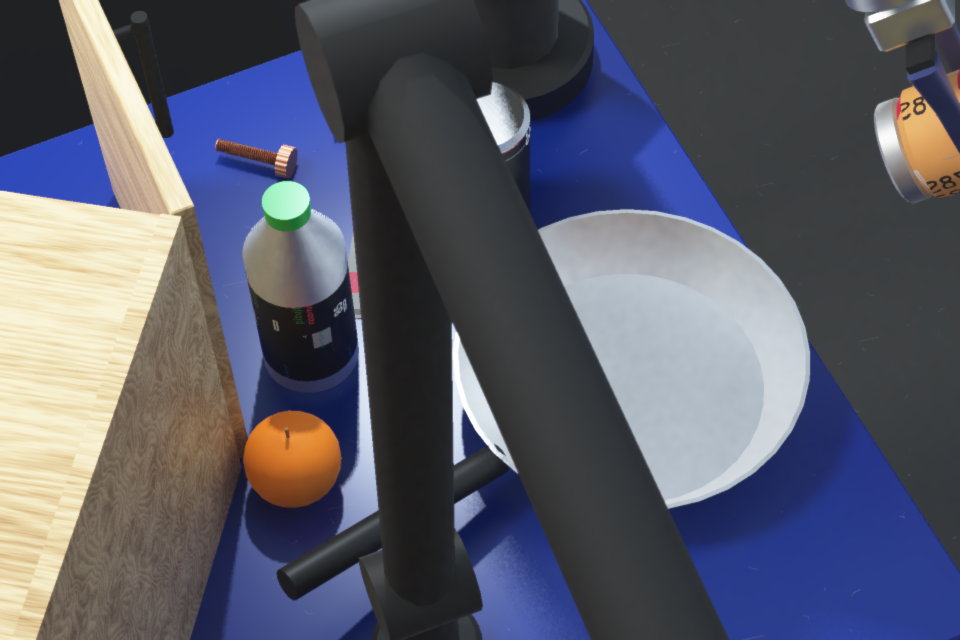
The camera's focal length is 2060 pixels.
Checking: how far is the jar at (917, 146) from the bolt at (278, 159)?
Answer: approx 0.48 metres
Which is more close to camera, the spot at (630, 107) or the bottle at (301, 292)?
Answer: The bottle at (301, 292) is closer.
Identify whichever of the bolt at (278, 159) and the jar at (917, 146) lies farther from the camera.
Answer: The bolt, it's more distant.
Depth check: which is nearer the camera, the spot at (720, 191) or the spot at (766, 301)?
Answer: Looks like the spot at (766, 301).
